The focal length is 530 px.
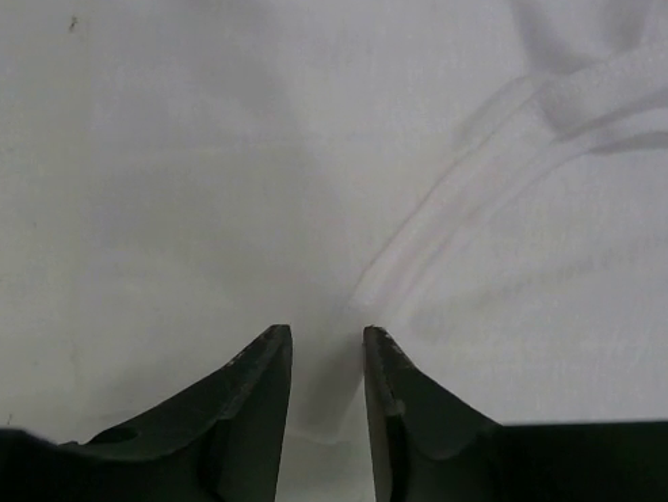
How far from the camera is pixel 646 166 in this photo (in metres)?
0.167

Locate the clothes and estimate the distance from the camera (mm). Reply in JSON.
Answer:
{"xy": [568, 246], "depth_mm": 166}

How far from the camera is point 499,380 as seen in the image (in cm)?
16.4

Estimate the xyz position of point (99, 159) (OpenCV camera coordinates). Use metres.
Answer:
(-0.075, -0.029, 0.172)

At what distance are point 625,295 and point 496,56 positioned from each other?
3.40 inches

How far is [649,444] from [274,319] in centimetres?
14.1

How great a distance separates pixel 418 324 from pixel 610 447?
0.442ft

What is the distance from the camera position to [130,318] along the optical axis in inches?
6.64

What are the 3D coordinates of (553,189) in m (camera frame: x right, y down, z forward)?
(0.070, -0.019, 0.168)

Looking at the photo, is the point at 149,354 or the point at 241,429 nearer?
the point at 241,429

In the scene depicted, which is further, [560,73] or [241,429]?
[560,73]

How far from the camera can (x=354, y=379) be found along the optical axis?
165mm

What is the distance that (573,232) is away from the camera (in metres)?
0.167

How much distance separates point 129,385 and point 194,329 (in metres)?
0.028

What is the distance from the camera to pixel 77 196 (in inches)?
6.75

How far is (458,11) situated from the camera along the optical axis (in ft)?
0.565

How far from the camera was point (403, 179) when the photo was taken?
0.554 ft
